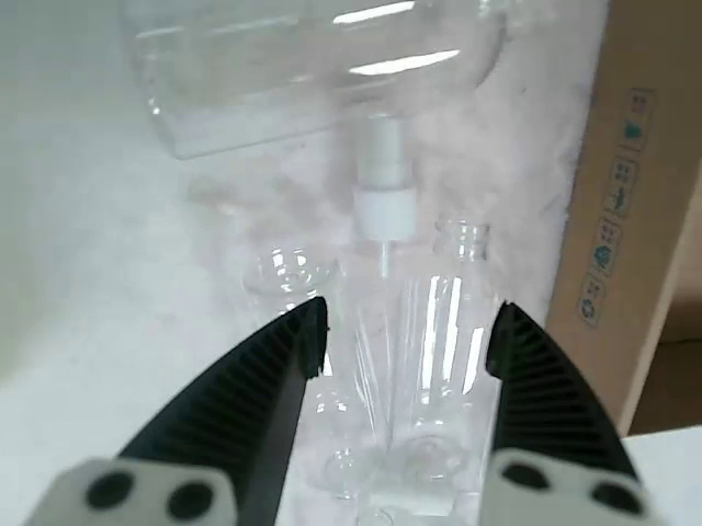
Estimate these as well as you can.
> Report the depth value at point 599,147. (in cm)
About 20.1 centimetres
> What is the depth value of point 23,294? (in cm)
About 18.8 centimetres
> Tell me how far into the scene point 127,163 sits, measured from the camera. (in cm)
About 17.8 centimetres
> Determine the distance from point 188,216 to point 599,147. (in cm)
About 16.5 centimetres
> camera to point 428,450 distance pls
(in cm)
About 26.4 centimetres
> What is the depth value of point 188,216? (in cm)
About 18.9 centimetres
